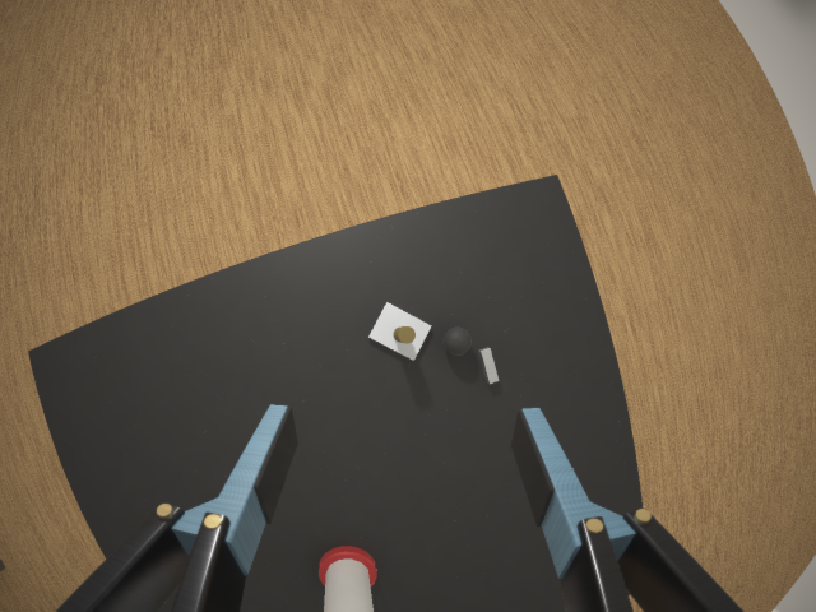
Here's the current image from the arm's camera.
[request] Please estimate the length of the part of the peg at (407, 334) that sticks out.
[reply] about 5.5cm
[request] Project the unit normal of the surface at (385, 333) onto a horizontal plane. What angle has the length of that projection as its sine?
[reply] about 0 degrees
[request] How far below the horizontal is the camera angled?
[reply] about 80 degrees
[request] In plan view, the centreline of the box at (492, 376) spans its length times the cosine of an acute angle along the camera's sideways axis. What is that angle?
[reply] about 74 degrees
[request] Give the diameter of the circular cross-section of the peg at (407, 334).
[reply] about 2.2cm
